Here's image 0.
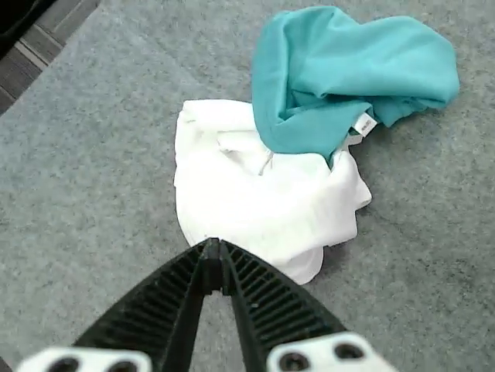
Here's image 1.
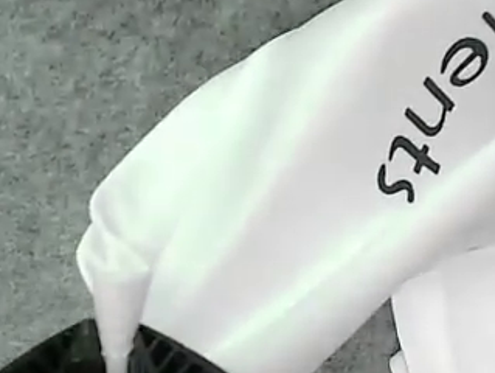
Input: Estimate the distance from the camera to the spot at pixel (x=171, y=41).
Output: 20.4 cm
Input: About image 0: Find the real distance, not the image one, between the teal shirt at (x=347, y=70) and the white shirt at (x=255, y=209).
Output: 12.2 cm
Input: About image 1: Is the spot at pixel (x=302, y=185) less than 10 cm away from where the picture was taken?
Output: no
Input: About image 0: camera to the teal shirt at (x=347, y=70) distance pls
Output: 25.9 cm
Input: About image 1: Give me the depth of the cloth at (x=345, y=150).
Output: 18.5 cm
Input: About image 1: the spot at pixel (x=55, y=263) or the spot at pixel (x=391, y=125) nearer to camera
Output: the spot at pixel (x=391, y=125)
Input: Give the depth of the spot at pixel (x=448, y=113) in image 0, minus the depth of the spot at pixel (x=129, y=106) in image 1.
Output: 9.4 cm
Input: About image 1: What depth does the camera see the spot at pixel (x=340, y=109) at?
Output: 18.3 cm
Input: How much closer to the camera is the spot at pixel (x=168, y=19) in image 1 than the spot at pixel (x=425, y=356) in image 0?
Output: 7.4 cm
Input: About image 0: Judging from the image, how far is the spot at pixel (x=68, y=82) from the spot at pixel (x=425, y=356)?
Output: 39.5 cm
